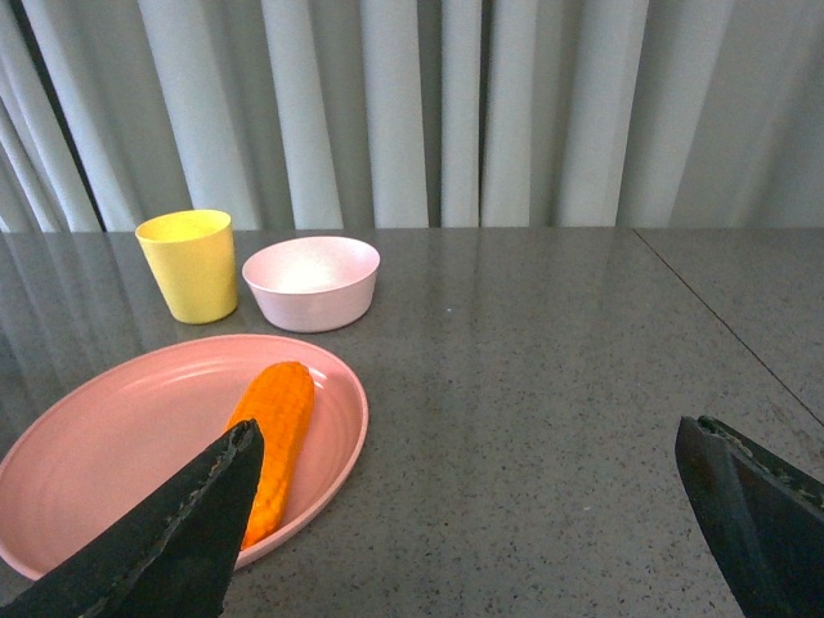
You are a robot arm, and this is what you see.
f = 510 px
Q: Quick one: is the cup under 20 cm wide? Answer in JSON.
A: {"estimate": true}
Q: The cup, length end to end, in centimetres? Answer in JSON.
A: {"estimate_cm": 10.3}
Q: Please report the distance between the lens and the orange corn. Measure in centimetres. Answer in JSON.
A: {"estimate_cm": 30.3}
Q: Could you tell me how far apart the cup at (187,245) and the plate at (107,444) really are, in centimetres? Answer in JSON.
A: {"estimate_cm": 16.2}
